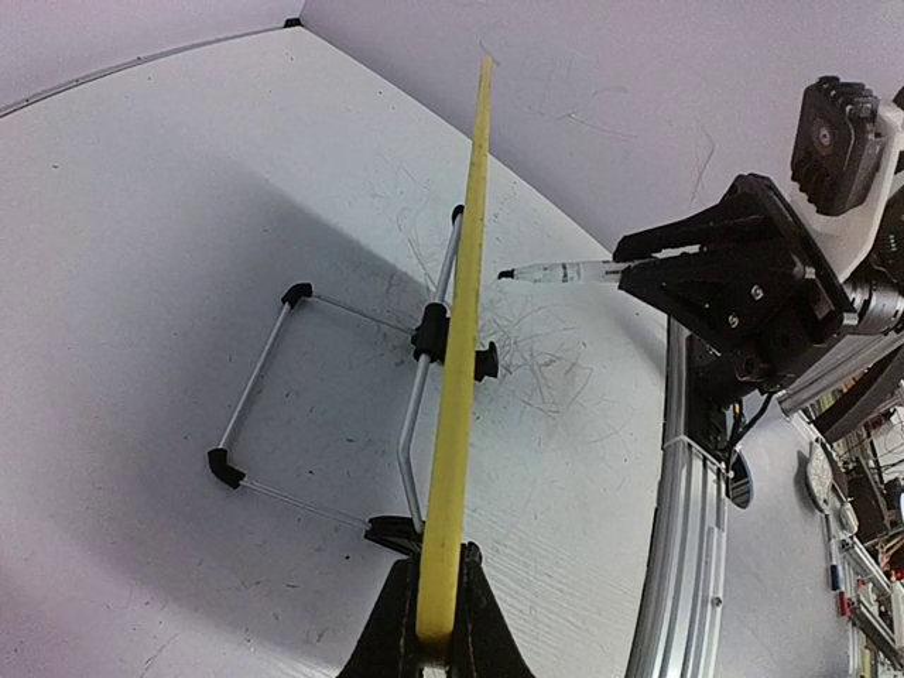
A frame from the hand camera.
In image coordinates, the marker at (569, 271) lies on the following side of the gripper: right.
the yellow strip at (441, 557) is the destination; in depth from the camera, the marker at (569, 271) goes closer
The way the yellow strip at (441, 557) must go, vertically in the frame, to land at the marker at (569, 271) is up.
